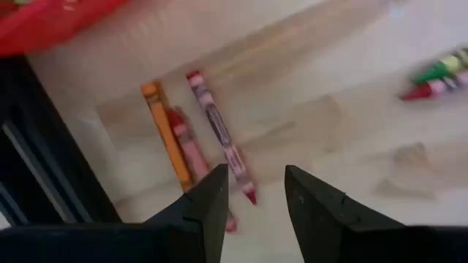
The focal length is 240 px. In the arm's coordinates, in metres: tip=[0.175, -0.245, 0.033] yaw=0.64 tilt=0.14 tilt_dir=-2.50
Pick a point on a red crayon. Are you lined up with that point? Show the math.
Red crayon: pixel (447, 85)
Where the gripper would land: (261, 142)
Offset right in the picture ≈ 0.089 m
Offset up in the picture ≈ 0.038 m
Picture right, in the arm's axes = (cos(yaw), sin(yaw)) = (cos(0.64), sin(0.64)) = (0.802, 0.597)
Picture up, in the arm's axes = (-sin(yaw), cos(yaw)) = (-0.597, 0.802)
Move = offset right × picture right + offset up × picture up = 0.089 × (0.802, 0.597) + 0.038 × (-0.597, 0.802) = (0.049, 0.084) m
Goal = tip + move = (0.175, -0.245) + (0.049, 0.084) = (0.224, -0.161) m
Length of the move = √(0.049² + 0.084²) = 0.097 m
Lined up (within 0.02 m)? 0.097 ≥ 0.02, so no
